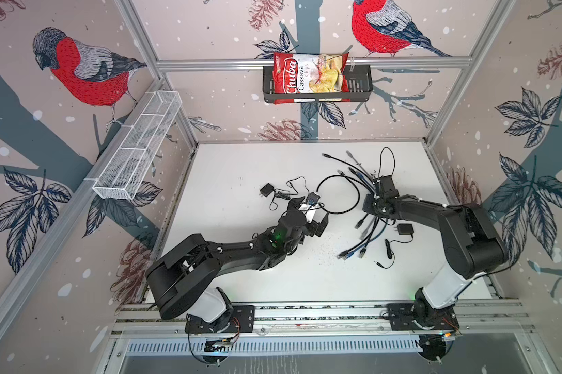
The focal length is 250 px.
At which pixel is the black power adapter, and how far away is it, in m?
(266, 189), 1.042 m
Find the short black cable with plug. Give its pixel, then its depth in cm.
(390, 253), 86.5 cm
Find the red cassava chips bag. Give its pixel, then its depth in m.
(293, 72), 0.909 m
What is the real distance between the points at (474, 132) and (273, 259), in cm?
89.3
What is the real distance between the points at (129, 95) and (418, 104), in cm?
116.3
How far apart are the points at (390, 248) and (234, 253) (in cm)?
60.0
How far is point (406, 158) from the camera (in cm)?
119.1
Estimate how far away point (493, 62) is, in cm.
92.3
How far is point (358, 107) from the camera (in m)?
1.166
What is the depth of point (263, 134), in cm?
126.7
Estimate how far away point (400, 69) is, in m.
1.024
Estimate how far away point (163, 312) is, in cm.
41.8
